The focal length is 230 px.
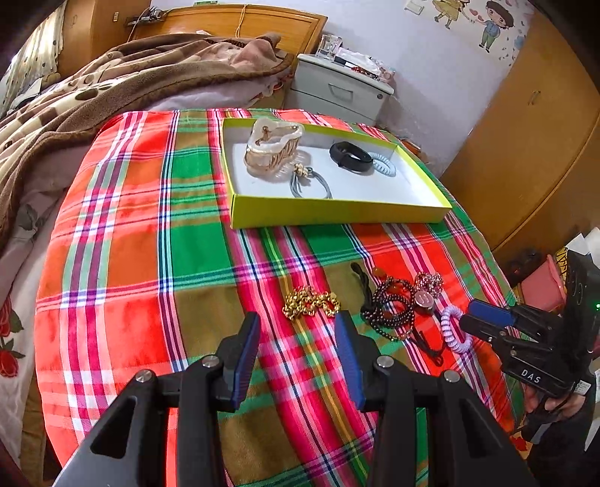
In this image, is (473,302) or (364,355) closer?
(364,355)

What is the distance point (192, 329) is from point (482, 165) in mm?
1330

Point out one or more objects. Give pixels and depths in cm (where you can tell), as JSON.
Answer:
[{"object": "black band", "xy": [350, 155]}, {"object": "yellow-green box", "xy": [338, 215], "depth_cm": 19.9}, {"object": "plaid cloth", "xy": [149, 262], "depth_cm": 14.0}, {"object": "gold chain", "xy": [309, 299]}, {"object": "brown blanket", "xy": [93, 93]}, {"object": "pale blue coil tie", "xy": [384, 163]}]

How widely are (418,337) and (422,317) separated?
0.026 metres

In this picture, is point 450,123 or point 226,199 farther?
point 450,123

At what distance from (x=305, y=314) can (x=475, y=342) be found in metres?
0.199

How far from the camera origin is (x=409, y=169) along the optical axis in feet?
1.032

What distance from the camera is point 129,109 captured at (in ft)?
0.953

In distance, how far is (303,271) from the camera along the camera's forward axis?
17.2 centimetres

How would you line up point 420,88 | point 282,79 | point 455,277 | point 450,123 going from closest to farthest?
point 455,277 < point 282,79 < point 420,88 < point 450,123

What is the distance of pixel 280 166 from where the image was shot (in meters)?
0.228

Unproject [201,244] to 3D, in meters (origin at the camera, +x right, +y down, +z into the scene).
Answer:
(-0.070, -0.010, 0.162)

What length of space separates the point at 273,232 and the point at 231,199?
4.6cm

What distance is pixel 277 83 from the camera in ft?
2.423

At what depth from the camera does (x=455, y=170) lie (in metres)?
1.088

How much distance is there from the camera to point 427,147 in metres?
1.162

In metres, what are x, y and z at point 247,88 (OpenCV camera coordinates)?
(-0.146, -0.503, 0.541)

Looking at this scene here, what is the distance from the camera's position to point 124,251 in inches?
5.39
